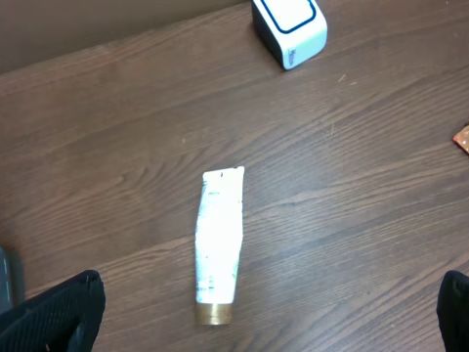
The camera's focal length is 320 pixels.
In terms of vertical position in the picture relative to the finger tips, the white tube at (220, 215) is further up.
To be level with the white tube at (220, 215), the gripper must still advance 12.1 inches.
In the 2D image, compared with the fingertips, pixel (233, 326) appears lower.
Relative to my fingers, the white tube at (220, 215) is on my left.
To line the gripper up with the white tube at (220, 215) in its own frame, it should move 2.5 inches left and 6.9 inches down.
